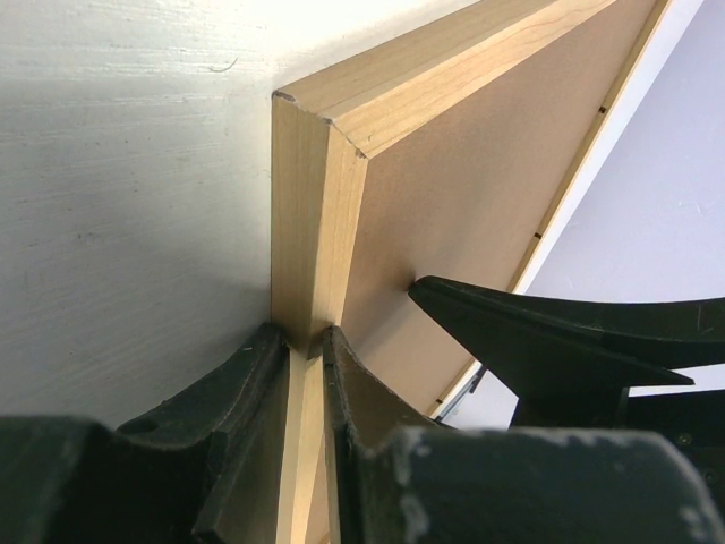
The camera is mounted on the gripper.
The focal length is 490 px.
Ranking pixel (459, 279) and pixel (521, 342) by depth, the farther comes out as pixel (459, 279).
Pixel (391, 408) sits 0.084 metres from the camera.
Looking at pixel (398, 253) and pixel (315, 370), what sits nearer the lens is pixel (315, 370).
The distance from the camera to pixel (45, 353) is 0.081 metres.
